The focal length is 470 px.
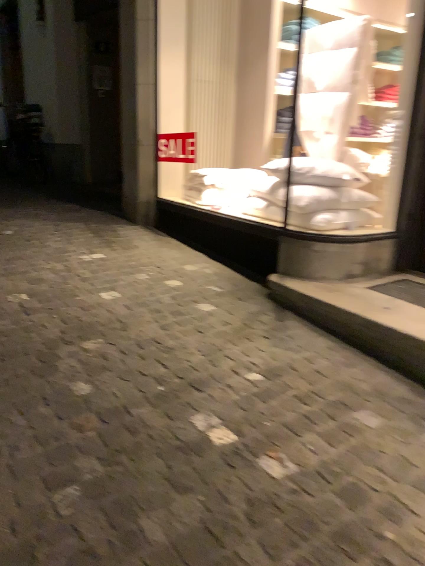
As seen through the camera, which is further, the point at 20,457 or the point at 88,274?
the point at 88,274

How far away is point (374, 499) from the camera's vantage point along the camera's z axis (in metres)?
1.48

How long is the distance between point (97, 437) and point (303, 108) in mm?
3197

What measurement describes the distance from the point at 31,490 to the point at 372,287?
2.17 metres

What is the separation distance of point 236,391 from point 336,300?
94 cm

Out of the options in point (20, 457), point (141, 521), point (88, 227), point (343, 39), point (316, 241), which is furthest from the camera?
point (88, 227)

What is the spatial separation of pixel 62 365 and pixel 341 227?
195 cm

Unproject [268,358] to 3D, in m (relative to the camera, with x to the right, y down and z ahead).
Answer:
(0.28, 0.40, 2.29)

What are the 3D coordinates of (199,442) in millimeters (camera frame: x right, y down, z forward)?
(-45, 598, 1681)

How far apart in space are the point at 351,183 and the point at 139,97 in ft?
7.55

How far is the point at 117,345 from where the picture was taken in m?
2.32

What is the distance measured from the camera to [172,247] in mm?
3977

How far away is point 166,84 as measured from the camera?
172 inches

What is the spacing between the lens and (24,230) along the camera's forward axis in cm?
418

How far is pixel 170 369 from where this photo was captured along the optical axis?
214 centimetres

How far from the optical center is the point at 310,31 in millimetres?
3727

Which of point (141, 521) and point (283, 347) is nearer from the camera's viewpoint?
point (141, 521)

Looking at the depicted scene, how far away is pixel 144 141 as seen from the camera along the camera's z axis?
4.46m

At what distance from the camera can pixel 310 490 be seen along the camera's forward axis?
1500 mm

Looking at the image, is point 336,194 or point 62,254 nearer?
point 336,194

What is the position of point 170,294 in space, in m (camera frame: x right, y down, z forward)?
(-0.26, 0.11, 2.98)

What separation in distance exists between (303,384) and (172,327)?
2.66 feet

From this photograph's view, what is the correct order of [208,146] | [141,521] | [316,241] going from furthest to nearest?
[208,146], [316,241], [141,521]
